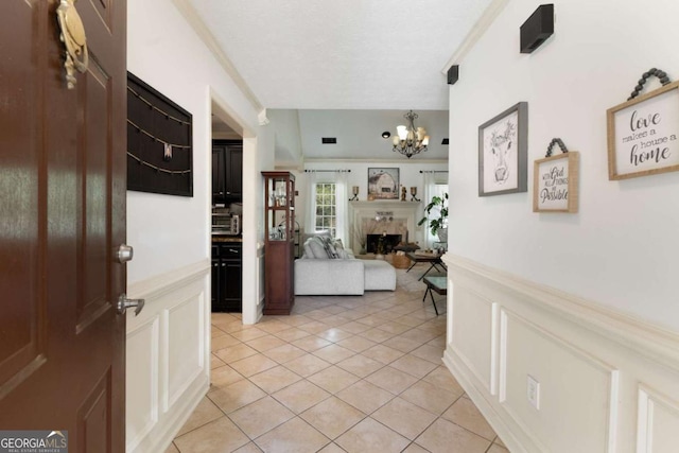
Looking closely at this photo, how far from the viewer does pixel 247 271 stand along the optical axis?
348 centimetres

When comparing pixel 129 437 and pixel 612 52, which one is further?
pixel 129 437

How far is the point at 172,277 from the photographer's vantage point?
1666mm

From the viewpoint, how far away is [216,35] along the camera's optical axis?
6.85 ft

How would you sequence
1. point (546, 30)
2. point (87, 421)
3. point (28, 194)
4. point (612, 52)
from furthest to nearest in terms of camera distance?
point (546, 30) > point (612, 52) > point (87, 421) > point (28, 194)

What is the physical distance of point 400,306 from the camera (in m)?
4.30

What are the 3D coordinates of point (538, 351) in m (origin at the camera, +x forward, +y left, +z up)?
(1.47, -0.94, -0.59)

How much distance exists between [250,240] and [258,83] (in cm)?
161

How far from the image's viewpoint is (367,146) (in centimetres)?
798

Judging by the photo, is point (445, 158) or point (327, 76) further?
point (445, 158)

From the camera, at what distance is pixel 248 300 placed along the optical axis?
3.50m

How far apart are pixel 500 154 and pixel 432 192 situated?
6605mm

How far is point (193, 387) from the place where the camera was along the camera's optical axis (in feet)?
6.61

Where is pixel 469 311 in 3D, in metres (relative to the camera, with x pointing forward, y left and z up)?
(2.23, -0.94, -0.61)

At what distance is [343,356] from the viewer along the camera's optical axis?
2.74 meters

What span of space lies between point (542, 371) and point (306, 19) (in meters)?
2.32

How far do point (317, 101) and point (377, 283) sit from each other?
3011mm

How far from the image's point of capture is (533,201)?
1495 mm

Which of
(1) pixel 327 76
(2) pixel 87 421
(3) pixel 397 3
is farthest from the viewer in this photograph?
(1) pixel 327 76

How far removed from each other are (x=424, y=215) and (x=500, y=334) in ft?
21.5

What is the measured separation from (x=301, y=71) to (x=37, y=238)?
2462mm

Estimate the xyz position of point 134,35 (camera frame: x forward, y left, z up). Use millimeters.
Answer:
(1369, 906, 843)

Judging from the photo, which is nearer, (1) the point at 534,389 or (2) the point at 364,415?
(1) the point at 534,389
